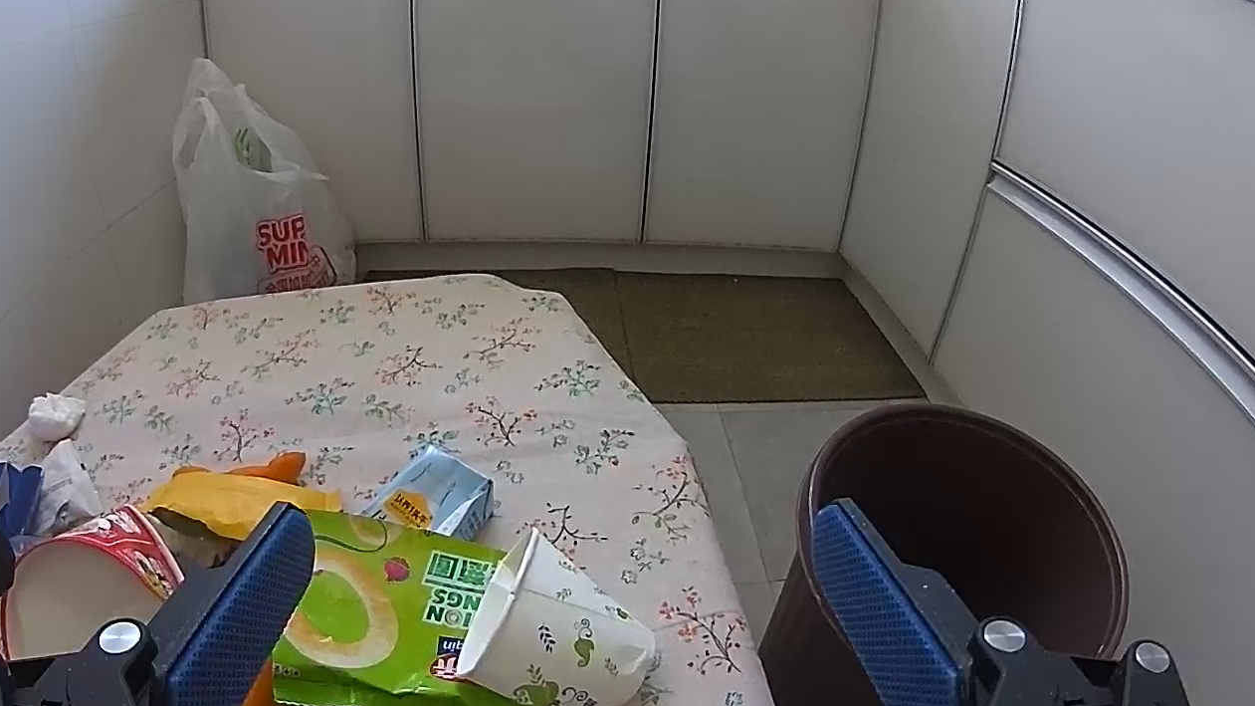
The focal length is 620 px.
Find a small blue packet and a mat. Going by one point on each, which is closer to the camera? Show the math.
Small blue packet: pixel (433, 496), depth ≈ 35.5 cm
Mat: pixel (756, 337), depth ≈ 103.9 cm
Compare the depths: 35.5 < 103.9
Closer to the camera: small blue packet
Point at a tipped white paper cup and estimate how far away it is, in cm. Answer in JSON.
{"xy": [557, 630], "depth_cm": 25.6}
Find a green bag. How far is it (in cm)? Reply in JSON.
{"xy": [378, 615], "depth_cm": 26.4}
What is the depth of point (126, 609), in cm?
18.8
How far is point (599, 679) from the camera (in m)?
0.255
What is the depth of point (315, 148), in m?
1.019
